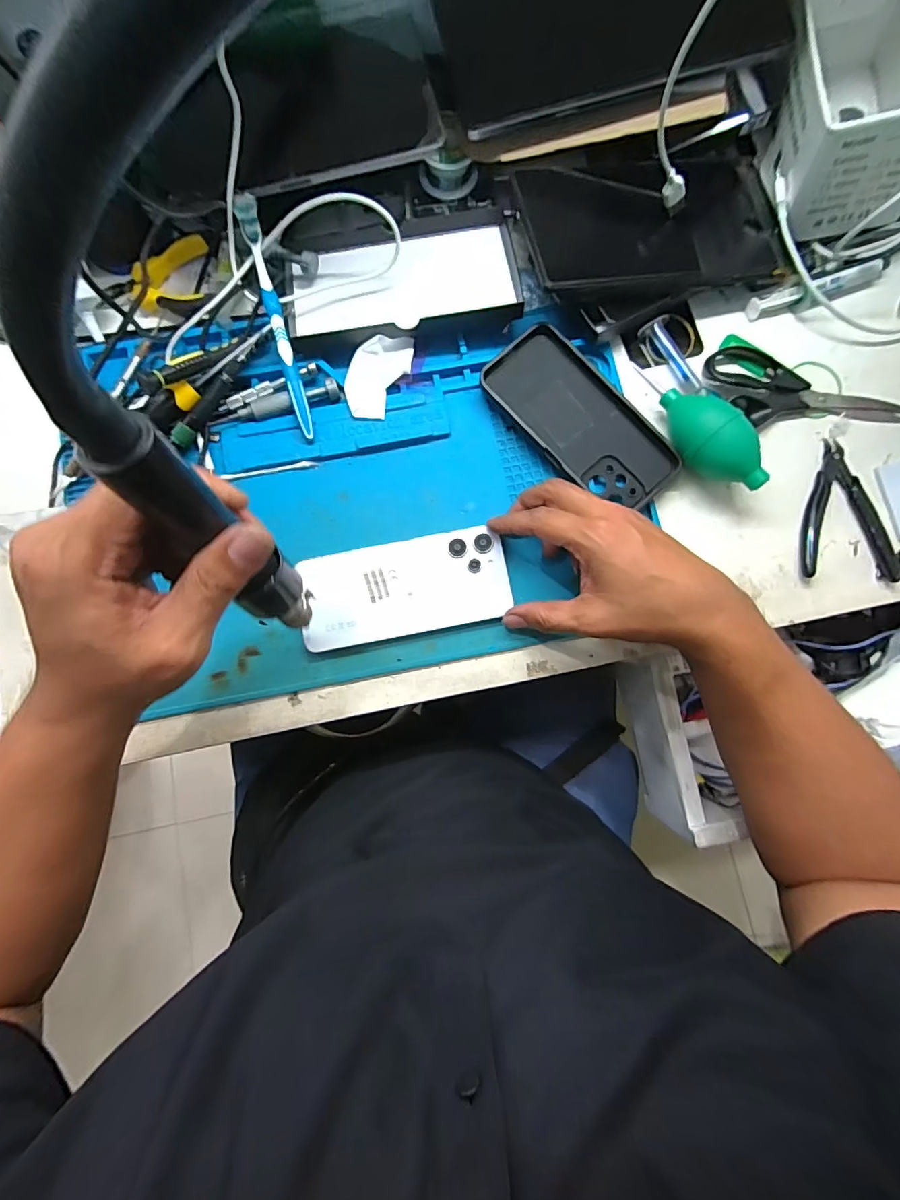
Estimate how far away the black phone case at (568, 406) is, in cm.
38.6
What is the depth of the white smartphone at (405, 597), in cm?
36.5
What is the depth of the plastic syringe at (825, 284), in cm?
40.3
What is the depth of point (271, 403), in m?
0.37
